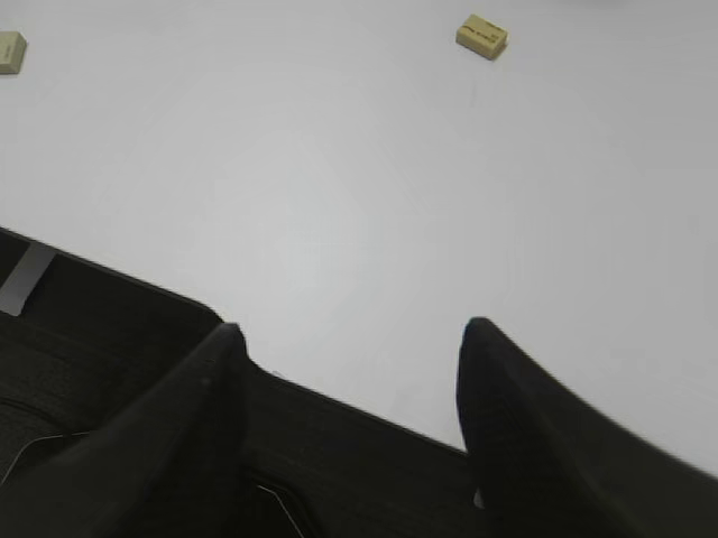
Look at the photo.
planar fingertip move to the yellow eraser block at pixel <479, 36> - 0.095 m to the right, 0.048 m up.
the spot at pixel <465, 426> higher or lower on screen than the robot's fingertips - Lower.
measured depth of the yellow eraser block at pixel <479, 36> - 0.396 m.
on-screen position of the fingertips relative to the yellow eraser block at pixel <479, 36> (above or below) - Below.
